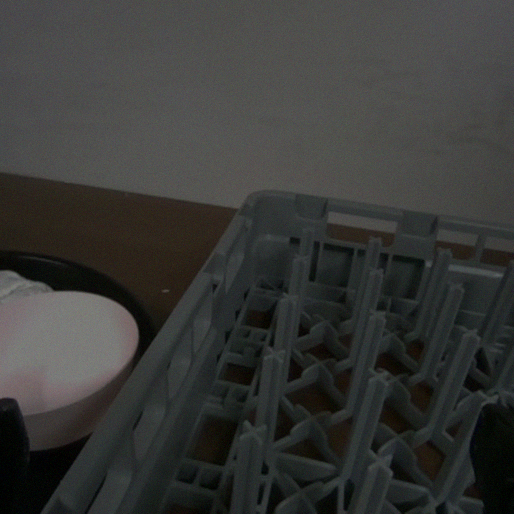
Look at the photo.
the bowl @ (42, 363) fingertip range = 288mm
